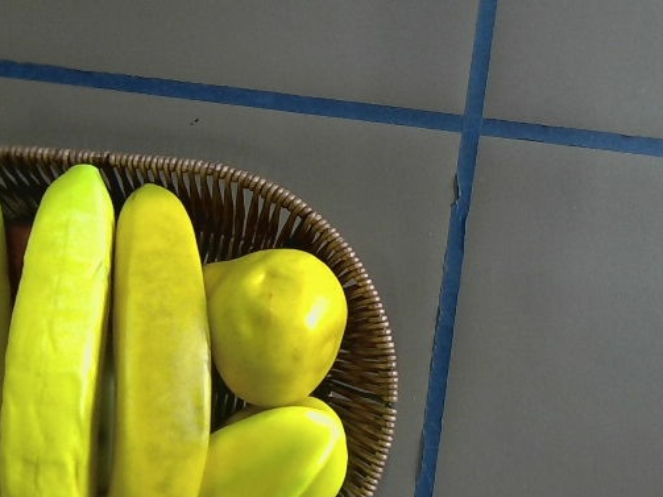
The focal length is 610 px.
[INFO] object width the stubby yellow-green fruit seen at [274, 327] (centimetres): 6.1
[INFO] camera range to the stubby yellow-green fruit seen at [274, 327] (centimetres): 26.6
